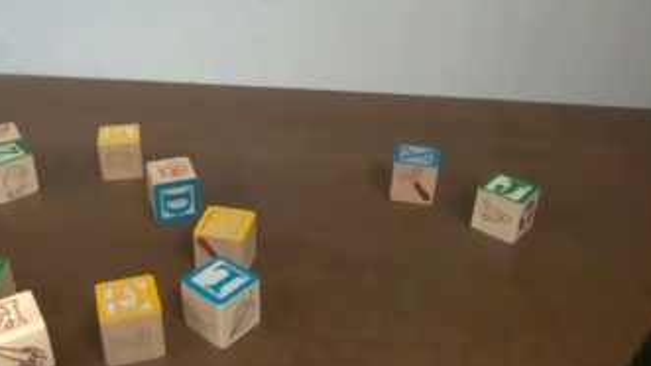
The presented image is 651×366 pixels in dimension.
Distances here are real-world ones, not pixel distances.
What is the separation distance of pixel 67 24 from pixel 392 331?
0.456m

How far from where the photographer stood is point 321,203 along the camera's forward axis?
46.0 cm

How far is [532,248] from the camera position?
42.8cm

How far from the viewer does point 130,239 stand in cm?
41.1

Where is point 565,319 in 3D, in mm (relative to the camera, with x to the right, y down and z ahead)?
(132, 76, 373)

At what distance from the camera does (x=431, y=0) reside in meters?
0.594

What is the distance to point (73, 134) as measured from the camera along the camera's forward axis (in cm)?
52.9

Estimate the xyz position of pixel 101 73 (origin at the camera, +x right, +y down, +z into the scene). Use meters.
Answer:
(-0.232, -0.113, 0.637)

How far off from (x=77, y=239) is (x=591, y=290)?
0.320m

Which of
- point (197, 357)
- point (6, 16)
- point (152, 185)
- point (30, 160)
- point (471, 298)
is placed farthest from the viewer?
point (6, 16)

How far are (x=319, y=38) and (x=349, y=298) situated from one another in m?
0.316

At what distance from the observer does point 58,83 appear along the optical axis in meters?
0.625

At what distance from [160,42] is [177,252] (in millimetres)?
293

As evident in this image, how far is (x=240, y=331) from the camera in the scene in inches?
13.38

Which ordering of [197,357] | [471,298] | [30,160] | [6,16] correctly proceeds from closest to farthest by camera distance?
1. [197,357]
2. [471,298]
3. [30,160]
4. [6,16]

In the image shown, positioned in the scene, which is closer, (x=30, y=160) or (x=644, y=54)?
(x=30, y=160)

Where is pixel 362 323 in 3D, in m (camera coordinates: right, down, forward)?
(0.020, 0.077, 0.359)

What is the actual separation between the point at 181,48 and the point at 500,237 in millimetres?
360

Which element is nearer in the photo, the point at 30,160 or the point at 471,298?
the point at 471,298

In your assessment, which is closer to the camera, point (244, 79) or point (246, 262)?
point (246, 262)

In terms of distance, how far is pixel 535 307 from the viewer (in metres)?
0.379

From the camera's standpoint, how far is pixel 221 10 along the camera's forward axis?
0.602 meters

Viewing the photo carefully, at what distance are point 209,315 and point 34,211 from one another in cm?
18.5
